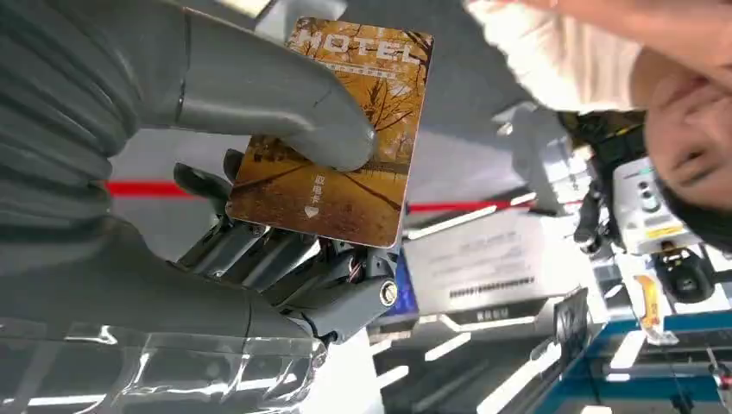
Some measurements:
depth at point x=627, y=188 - 1.56 m
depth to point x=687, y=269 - 1.53 m
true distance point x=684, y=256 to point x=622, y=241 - 0.23 m
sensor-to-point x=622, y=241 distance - 1.62 m
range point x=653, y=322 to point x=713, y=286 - 0.31 m
